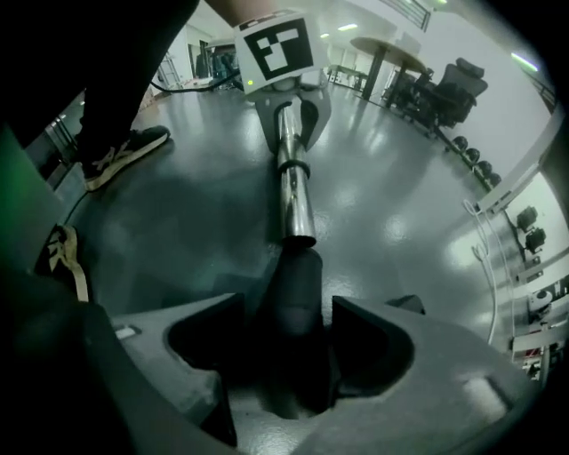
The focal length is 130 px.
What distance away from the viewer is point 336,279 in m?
0.139

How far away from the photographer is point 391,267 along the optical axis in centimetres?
14.7

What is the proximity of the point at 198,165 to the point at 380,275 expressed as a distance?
0.342m

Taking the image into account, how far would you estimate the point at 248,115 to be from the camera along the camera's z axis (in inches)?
13.48

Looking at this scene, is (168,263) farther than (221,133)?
No

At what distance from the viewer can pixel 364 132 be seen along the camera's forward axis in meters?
0.365

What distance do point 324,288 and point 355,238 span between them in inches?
3.02

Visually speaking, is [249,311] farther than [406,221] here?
No

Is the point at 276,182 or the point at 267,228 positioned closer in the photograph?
the point at 267,228

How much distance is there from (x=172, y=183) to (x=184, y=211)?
0.279ft

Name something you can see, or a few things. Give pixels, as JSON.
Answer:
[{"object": "wand", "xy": [291, 192]}]

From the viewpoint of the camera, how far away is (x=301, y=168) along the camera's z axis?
0.529ft

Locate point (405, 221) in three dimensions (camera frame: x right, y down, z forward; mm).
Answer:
(208, -11, 188)

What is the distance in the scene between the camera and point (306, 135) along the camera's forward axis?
7.92 inches

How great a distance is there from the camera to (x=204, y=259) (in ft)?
0.454

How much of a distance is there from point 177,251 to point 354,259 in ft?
0.717

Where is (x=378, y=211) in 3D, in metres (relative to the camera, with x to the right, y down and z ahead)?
(0.149, -0.027, 0.192)

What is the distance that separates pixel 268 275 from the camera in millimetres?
137
